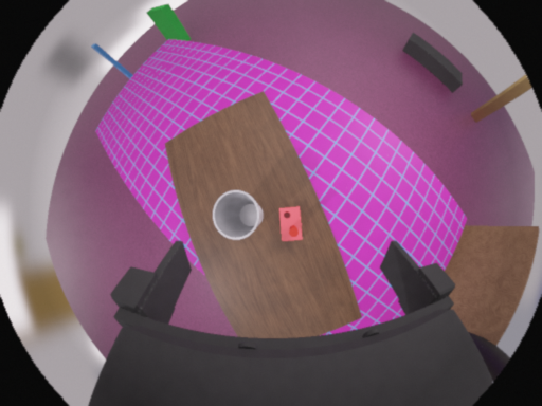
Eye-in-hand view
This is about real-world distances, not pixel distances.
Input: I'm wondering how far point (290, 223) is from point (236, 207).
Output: roughly 111 mm
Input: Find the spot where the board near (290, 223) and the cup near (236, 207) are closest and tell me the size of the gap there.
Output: roughly 34 mm
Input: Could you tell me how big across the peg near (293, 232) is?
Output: roughly 15 mm
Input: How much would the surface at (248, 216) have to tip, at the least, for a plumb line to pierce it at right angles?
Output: roughly 0°
